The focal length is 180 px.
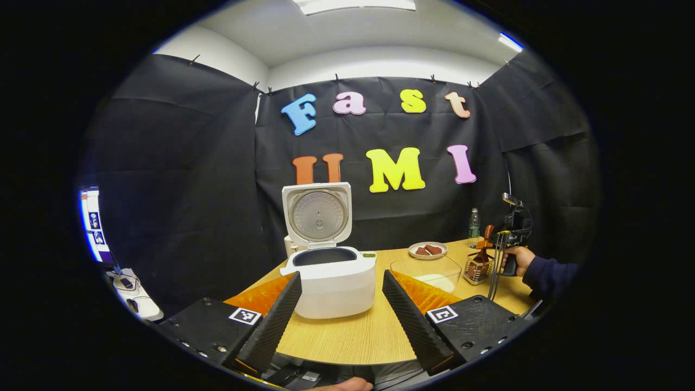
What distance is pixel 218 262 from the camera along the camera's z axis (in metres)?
0.684

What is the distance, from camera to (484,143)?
0.902 metres

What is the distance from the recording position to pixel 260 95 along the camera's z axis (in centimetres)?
102.1

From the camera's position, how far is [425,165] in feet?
3.326

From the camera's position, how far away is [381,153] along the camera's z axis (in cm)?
104.8

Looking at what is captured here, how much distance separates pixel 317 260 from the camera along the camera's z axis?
0.558 metres

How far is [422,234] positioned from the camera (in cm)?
98.9

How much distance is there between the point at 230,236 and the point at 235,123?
79.0 centimetres

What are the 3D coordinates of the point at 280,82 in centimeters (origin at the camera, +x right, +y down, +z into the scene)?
(-56.4, -113.4, 108.1)

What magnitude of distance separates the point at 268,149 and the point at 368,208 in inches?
31.61

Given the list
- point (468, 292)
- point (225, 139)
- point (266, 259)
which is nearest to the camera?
point (468, 292)

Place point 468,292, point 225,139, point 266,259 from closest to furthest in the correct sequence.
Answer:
point 468,292, point 225,139, point 266,259

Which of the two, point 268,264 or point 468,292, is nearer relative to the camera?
point 468,292

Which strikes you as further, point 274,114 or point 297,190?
point 274,114

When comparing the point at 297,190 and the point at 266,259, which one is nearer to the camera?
the point at 297,190

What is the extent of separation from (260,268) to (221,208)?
507mm

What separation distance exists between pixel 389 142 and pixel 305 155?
0.547 m

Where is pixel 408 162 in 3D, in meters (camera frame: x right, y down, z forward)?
(0.390, -0.260, 1.031)

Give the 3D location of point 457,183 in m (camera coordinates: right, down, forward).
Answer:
(0.735, -0.111, 0.971)

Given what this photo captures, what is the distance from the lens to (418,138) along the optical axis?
1.018m

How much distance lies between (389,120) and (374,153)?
0.292m

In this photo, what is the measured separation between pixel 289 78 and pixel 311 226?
1.431m

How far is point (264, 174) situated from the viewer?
3.423 feet
